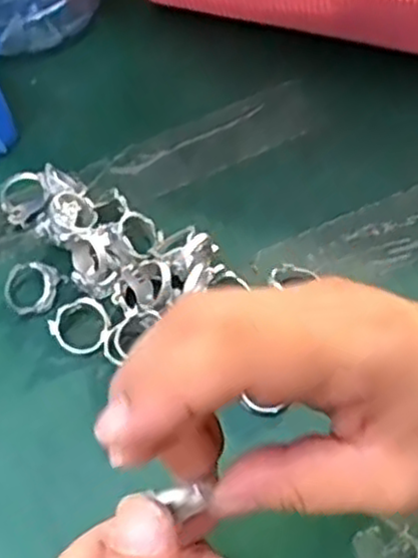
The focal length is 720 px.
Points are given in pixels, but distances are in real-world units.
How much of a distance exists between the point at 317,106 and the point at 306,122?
16mm

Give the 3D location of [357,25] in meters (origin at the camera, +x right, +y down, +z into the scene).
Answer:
(0.089, -0.151, 0.422)

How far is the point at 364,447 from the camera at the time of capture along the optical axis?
0.669ft

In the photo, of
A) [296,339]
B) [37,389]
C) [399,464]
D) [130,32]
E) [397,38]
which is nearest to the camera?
[296,339]

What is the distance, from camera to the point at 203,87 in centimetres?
44.5

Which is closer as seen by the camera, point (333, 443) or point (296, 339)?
point (296, 339)

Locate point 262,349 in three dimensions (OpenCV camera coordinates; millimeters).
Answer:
(13, 17, 173)

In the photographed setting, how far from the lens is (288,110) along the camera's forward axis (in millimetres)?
422

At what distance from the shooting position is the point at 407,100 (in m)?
0.421

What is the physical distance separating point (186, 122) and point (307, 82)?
3.01 inches

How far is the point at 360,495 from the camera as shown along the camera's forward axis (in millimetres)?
204

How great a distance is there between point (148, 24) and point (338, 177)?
0.608 ft

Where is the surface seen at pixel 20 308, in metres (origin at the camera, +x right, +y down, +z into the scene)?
(-0.092, 0.014, 0.367)

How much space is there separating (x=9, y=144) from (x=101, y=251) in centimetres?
11.9

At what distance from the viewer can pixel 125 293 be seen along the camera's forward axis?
1.166 feet

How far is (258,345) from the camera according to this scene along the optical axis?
6.80 inches

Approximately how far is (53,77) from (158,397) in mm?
342

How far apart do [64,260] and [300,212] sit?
124 mm

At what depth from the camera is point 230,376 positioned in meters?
0.172

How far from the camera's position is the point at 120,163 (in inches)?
16.37

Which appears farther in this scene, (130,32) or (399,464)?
(130,32)

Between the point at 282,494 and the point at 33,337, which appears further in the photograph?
the point at 33,337

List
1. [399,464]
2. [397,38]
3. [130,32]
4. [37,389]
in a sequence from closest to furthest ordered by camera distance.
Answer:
[399,464]
[37,389]
[397,38]
[130,32]
